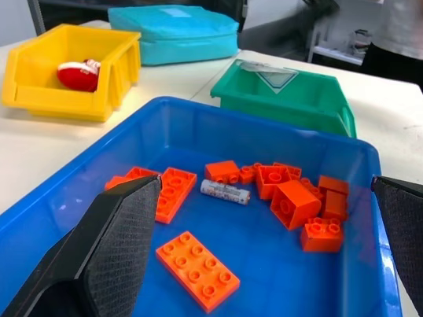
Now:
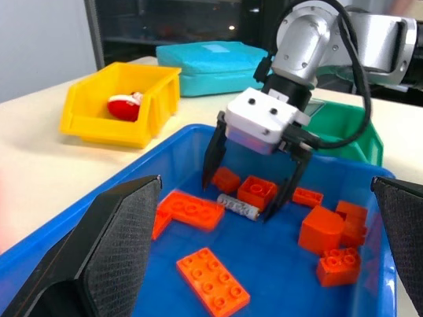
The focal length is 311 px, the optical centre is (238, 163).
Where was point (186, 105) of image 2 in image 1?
[147, 74]
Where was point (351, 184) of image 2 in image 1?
[332, 158]
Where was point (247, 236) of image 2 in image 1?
[229, 216]
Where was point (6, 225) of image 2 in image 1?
out of view
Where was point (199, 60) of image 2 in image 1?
[159, 24]
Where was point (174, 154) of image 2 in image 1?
[143, 130]
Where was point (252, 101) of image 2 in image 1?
moved
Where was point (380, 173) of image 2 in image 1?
[361, 146]
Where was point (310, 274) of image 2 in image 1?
[297, 253]
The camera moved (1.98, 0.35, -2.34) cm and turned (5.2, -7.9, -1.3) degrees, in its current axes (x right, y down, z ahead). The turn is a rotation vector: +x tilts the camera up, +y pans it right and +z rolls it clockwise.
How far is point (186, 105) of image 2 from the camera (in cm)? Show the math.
Same point in image 1: (147, 74)
Lens distortion: small
With the camera's turn undone = (147, 74) rotated by (-5.2, 7.9, 1.3) degrees = (195, 105)
Disparity in x = 195 - 186 = 9 px, too small to triangulate
Depth: about 61.0 cm
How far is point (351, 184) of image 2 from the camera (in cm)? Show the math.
Same point in image 1: (332, 158)
Lens distortion: small
With the camera's turn undone = (332, 158) rotated by (-5.2, 7.9, 1.3) degrees = (381, 190)
Disparity in x = 381 - 351 = 30 px
Pixels from centre = 381 - 238 = 143 px
Depth = (focal length * move right - pixels from centre * move ahead) / disparity = (311 * 1.98 - 143 * (-2.34)) / 30 = (615.78 - (-334.62)) / 30 = 950.4 / 30 = 31.7 cm
